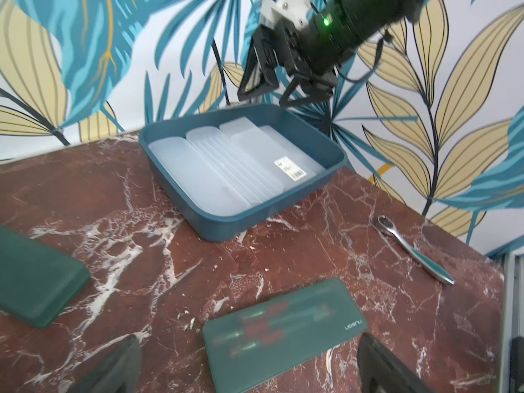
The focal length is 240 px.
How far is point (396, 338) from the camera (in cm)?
31.9
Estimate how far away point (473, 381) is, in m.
0.300
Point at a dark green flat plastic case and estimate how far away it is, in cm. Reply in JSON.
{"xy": [283, 335], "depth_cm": 27.0}
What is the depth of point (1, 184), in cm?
36.1
